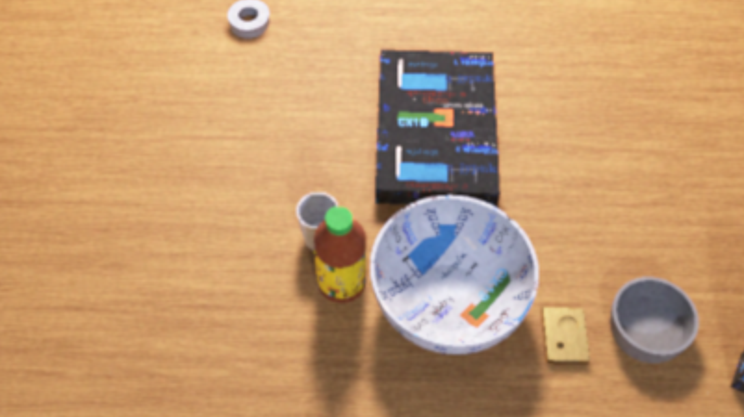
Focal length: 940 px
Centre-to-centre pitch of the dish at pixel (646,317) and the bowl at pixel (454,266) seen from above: 239 mm
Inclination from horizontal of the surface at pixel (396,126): 0 degrees
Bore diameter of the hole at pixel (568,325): 24 mm
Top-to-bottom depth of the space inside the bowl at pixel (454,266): 80 mm
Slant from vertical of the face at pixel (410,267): 54 degrees
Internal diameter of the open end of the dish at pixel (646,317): 90 mm
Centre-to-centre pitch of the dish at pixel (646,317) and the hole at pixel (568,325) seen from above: 97 mm
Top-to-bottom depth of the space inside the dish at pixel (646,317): 35 mm
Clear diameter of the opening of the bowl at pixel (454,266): 186 mm
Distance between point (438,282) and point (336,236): 181 mm
